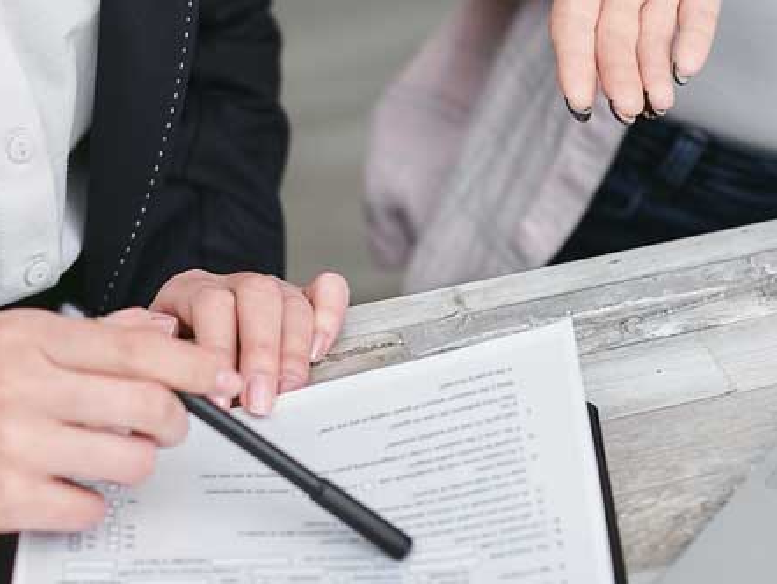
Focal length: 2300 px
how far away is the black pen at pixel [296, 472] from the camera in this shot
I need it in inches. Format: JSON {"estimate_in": 30.6}
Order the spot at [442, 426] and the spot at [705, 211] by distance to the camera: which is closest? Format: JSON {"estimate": "spot at [442, 426]"}
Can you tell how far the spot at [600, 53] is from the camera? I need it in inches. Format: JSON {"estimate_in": 36.0}
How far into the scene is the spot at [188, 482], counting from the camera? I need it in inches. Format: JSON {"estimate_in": 31.8}
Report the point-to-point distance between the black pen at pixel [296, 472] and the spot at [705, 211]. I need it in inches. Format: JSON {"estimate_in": 18.3}
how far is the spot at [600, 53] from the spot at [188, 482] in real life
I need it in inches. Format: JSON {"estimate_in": 9.8}
